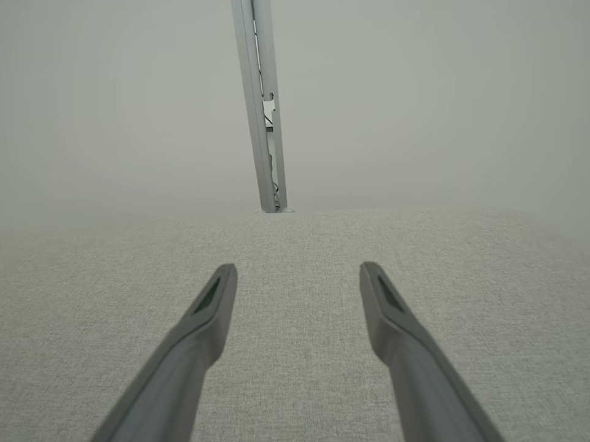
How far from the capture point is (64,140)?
695mm

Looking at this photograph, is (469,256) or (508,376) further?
(469,256)

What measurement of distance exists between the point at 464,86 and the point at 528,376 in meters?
0.608

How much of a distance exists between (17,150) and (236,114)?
53.2 cm

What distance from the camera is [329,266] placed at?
0.311 metres

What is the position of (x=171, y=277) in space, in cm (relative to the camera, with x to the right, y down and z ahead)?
(-12.7, 5.7, 30.4)

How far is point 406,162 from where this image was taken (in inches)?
27.82

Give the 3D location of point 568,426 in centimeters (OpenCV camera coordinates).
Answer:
(16.4, 12.3, 16.4)

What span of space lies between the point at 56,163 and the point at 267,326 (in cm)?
76.1

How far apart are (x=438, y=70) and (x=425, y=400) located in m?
0.703

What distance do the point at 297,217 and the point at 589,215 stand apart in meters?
0.796

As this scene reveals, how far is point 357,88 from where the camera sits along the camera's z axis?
0.644 m

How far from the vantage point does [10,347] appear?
0.232 m

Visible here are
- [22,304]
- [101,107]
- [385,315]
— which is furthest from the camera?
[101,107]

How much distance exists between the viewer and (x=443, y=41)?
0.598 metres

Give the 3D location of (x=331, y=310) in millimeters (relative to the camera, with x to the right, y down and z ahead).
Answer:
(31, 76, 253)

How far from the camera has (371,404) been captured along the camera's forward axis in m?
0.181

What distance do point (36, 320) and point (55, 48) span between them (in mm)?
615

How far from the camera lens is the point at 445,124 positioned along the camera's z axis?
0.666 meters

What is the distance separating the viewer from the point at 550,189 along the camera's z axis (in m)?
0.716

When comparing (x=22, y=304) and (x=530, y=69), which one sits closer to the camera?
(x=22, y=304)

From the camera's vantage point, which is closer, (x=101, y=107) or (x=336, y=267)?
(x=336, y=267)

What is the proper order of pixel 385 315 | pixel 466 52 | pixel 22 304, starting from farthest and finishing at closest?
pixel 466 52
pixel 22 304
pixel 385 315
